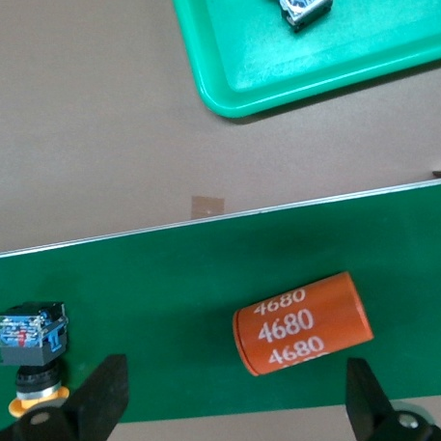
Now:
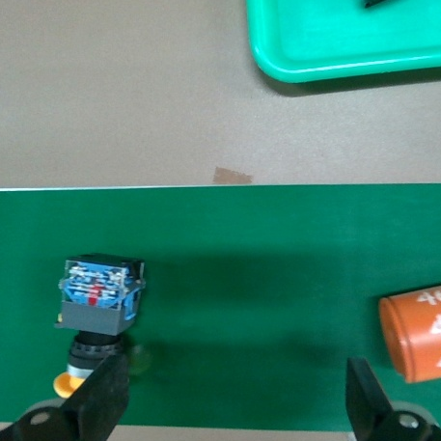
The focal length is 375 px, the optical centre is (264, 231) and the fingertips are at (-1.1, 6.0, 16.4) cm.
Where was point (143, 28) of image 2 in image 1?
[108, 87]
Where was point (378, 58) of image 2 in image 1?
[311, 81]
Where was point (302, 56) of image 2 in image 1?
[247, 87]
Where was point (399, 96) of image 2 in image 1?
[340, 106]
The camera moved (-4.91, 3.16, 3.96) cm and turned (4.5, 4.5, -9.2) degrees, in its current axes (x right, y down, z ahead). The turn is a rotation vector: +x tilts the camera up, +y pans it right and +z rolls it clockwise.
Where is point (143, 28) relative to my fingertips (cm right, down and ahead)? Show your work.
In image 1: (108, 87)
Lens distortion: small
With the camera's turn undone = (108, 87) rotated by (-4.5, -4.5, 9.2) degrees = (101, 90)
Parallax in y = 90 - 28 = 62 px
Pixels from centre = 90 - 231 = -141 px
Depth = (focal length · move down - pixels from centre · move ahead) / parallax = (375 · 3.16 - (-141) · 3.96) / 62 = (1185 - (-558.36)) / 62 = 1743.36 / 62 = 28.1 cm
Right of the camera ≈ -9.2 cm
Down from the camera ≈ -15.4 cm
From the fingertips = (right, down, depth) - fingertips = (-9.2, -15.4, 28.1) - (-1.1, 6.0, 16.4) = (-8.1, -21.4, 11.7) cm
Between the fingers? no
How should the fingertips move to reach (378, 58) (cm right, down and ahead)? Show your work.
In image 1: (311, 81)
Lens distortion: small
With the camera's turn undone = (311, 81) rotated by (-4.5, -4.5, 9.2) degrees = (301, 122)
Parallax in x = 301 - 378 = -77 px
Pixels from centre = 301 - 264 = 37 px
Depth = (focal length · move right - pixels from centre · move ahead) / parallax = (375 · (-4.91) - 37 · 3.96) / (-77) = (-1841.25 - 146.52) / (-77) = -1987.77 / (-77) = 25.8 cm
Right of the camera = (x - centre x) · depth / focal length = (378 - 264) · 25.8 / 375 = 7.8 cm
Down from the camera = (y - centre y) · depth / focal length = (58 - 231) · 25.8 / 375 = -11.9 cm
From the fingertips = (right, down, depth) - fingertips = (7.8, -11.9, 25.8) - (-1.1, 6.0, 16.4) = (8.9, -17.9, 9.4) cm
Between the fingers? no
